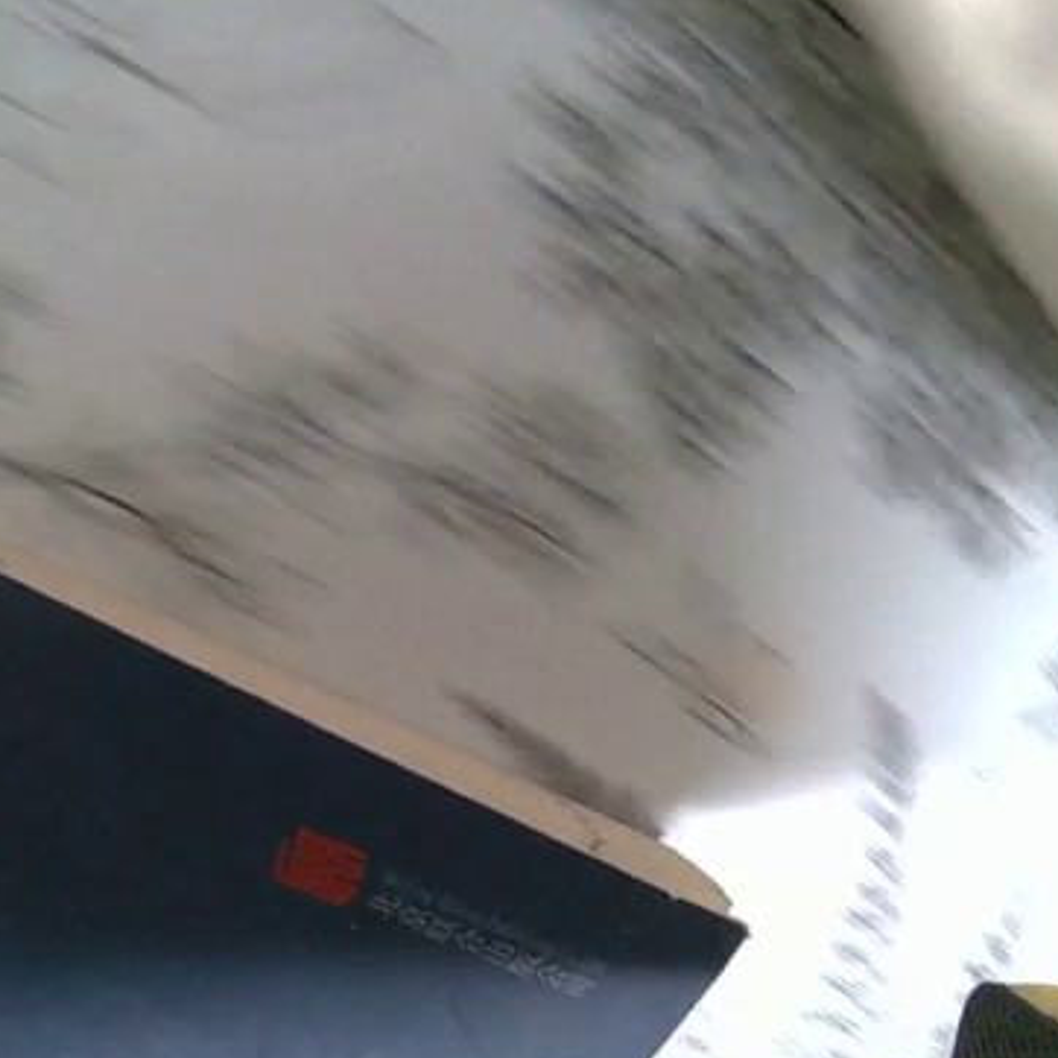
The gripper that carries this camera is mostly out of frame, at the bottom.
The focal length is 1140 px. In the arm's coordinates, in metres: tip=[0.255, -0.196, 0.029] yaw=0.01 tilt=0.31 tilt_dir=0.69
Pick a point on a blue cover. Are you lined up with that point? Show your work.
Blue cover: at (276, 1018)
Where the gripper would land: (407, 992)
Offset right in the image: about -0.012 m
Offset up in the image: about 0.000 m
Image right, in the arm's axes = (cos(yaw), sin(yaw)) = (cos(0.01), sin(0.01)) = (1.000, 0.010)
Image up, in the arm's axes = (-sin(yaw), cos(yaw)) = (-0.010, 1.000)
Move = offset right * image right + offset up * image up = -0.012 * (1.000, 0.010) + 0.000 * (-0.010, 1.000) = (-0.012, 0.000) m
New position = tip + move = (0.255, -0.196) + (-0.012, 0.000) = (0.243, -0.196) m
Distance to move = sqrt((-0.012)^2 + 0.000^2) = 0.012 m
Lined up (within 0.02 m)? 0.012 < 0.02, so yes
